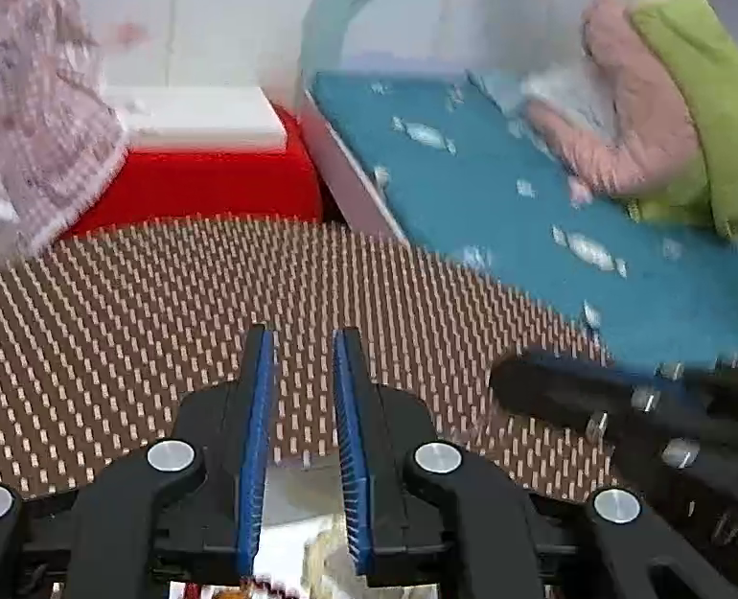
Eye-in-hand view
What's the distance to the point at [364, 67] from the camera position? Approximately 163.6 cm.
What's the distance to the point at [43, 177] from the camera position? Approximately 113.2 cm.
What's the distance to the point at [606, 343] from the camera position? Approximately 93.4 cm.
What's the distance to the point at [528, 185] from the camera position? Approximately 131.8 cm.
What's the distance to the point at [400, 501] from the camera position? Approximately 8.2 cm.
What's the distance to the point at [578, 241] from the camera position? Approximately 117.3 cm.
